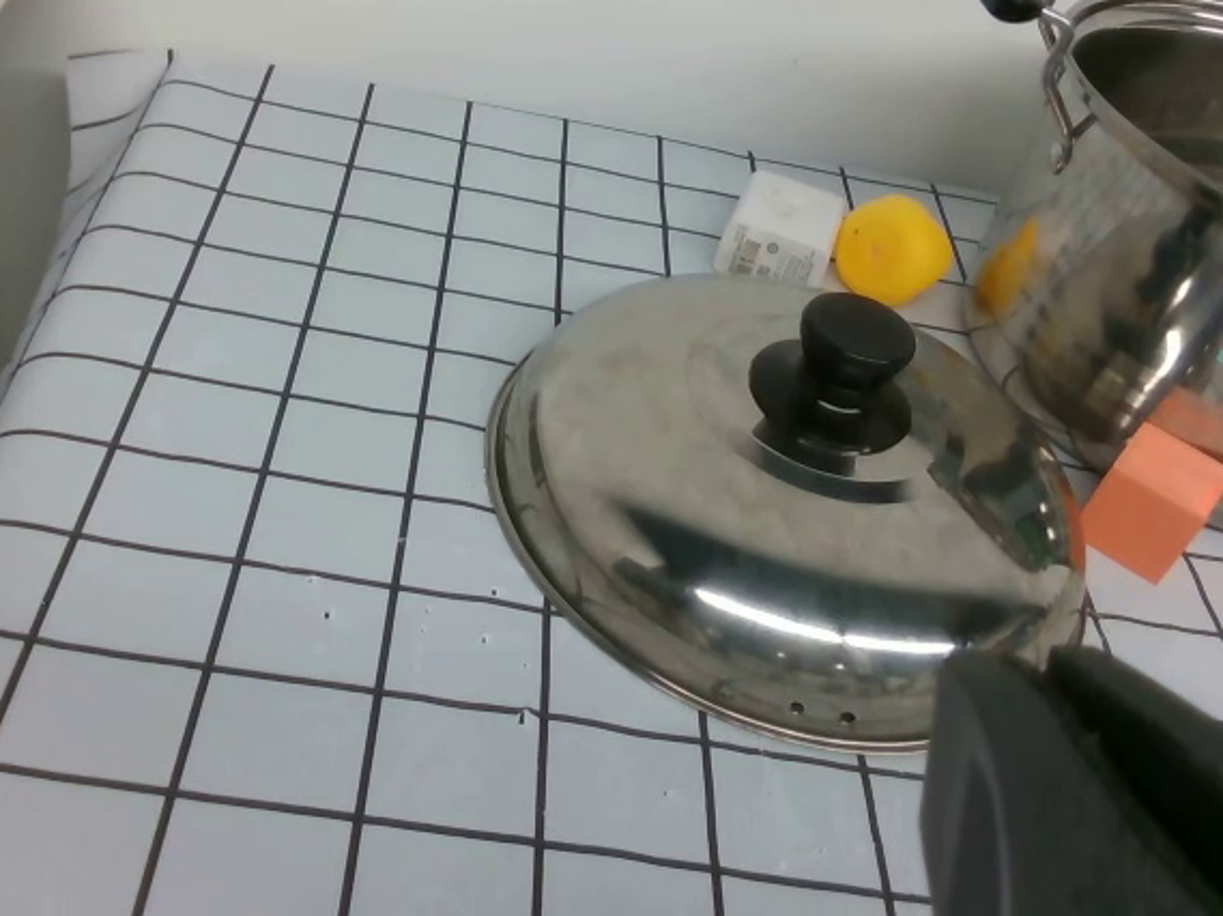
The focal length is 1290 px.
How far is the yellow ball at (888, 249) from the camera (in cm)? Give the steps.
True span ≈ 5.0 cm
Edges: (856, 208), (921, 291)
Span in the image = √((921 − 856)² + (291 − 208)²) = 105 px
Depth = focal length × true span / span in the image = 1290 × 5.0 / 105 = 61.4 cm
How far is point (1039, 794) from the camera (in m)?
0.085
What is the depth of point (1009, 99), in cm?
71.6
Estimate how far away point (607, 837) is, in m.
0.371
